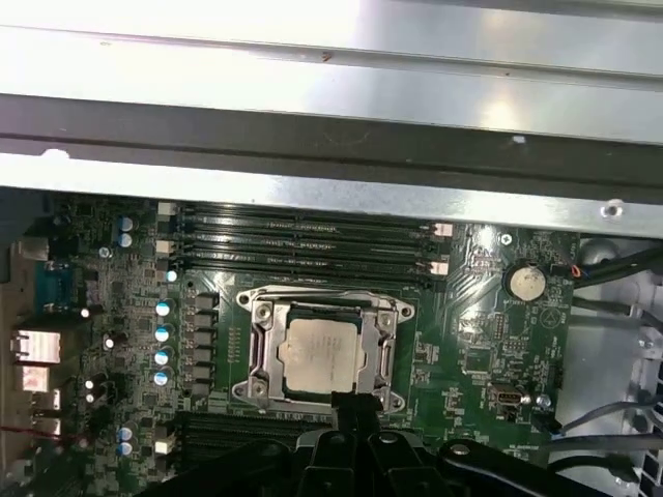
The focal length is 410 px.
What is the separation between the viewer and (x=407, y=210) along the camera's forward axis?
0.085m

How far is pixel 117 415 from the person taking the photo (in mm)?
249

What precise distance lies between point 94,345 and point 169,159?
0.208m

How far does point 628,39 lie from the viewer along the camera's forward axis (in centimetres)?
24.8

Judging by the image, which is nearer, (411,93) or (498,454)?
(498,454)

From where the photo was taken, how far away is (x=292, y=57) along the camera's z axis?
25.5 cm

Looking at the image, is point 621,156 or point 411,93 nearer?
point 621,156

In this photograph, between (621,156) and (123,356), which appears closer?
(621,156)

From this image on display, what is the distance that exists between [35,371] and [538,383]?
28.5 cm

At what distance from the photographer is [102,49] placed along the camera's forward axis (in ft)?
0.828

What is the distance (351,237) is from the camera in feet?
0.773

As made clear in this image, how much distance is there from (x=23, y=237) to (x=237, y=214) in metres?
0.111

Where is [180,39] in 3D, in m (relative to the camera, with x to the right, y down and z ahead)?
(-0.094, -0.133, 0.252)

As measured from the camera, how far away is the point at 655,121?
0.252 meters

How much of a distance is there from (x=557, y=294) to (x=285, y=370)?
166 millimetres

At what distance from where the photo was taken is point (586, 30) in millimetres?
249

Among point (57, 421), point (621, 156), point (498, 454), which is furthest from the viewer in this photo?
point (57, 421)

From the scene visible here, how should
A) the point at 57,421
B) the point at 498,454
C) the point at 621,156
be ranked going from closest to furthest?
the point at 621,156
the point at 498,454
the point at 57,421

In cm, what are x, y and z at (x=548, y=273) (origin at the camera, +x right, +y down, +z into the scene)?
(12.7, 1.2, 23.9)

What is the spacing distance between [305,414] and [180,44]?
241 mm

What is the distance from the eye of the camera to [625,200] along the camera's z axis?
3.35 inches

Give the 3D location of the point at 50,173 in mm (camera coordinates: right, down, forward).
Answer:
(-59, -17, 85)

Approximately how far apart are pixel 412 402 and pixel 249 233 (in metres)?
0.141
